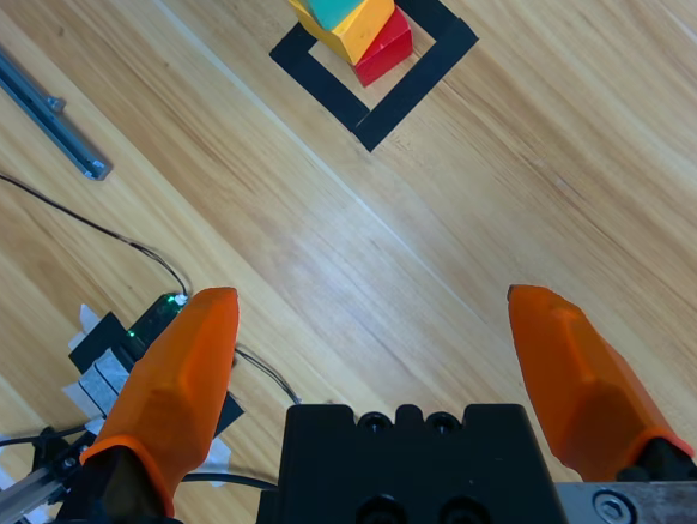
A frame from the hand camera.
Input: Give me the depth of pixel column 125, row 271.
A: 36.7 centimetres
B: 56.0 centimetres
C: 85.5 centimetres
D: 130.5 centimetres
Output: A
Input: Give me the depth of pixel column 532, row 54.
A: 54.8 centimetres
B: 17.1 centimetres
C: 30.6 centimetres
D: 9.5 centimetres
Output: C
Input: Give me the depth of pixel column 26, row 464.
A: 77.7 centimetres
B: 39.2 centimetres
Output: B
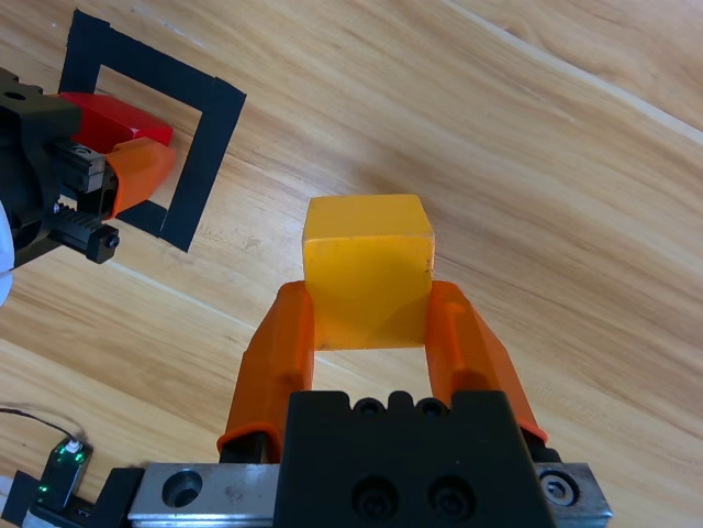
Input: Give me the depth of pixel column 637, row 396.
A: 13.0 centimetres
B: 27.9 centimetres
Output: B
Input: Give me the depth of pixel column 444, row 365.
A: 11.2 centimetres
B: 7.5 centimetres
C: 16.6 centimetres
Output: A
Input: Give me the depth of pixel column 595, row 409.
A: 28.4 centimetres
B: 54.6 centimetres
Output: A
